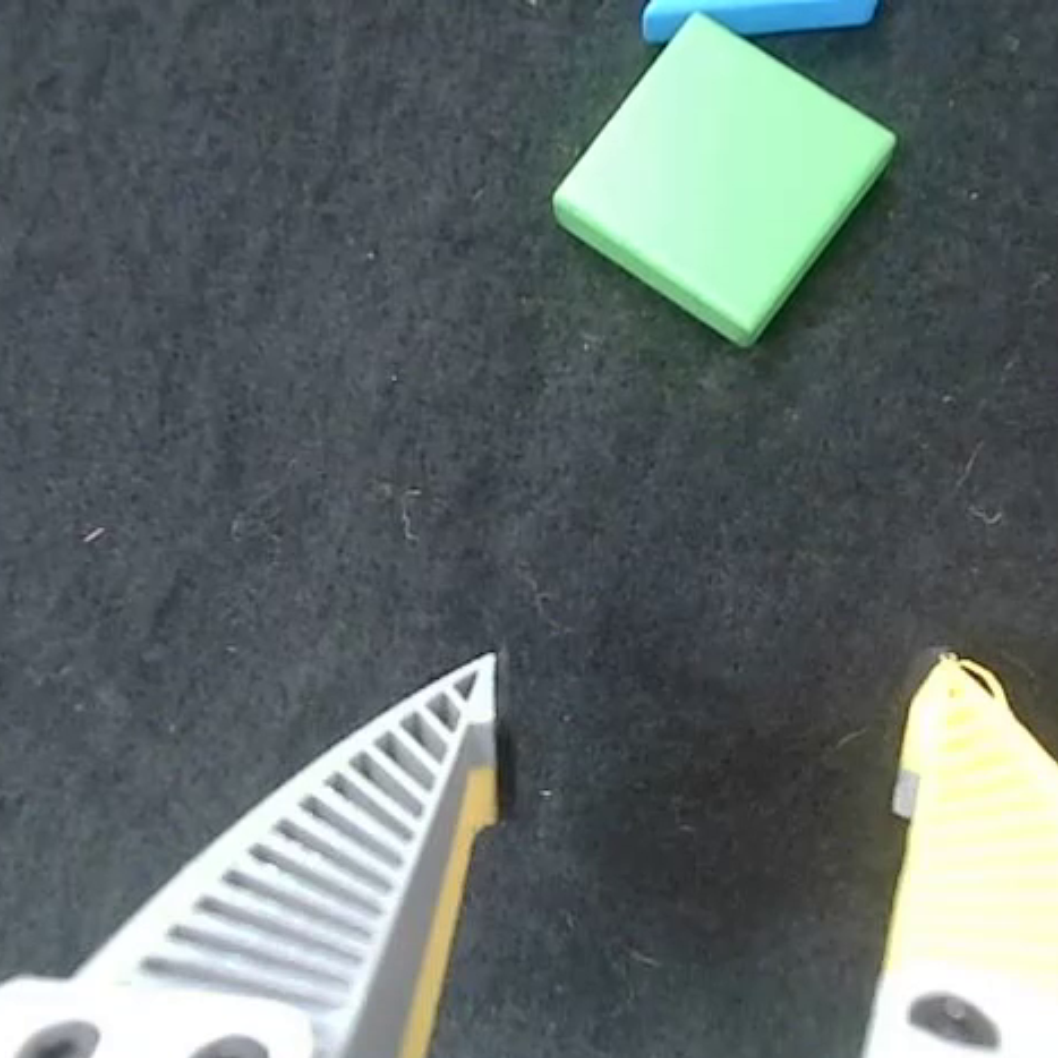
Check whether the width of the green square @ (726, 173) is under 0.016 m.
Nope.

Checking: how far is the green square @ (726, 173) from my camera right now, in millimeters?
147

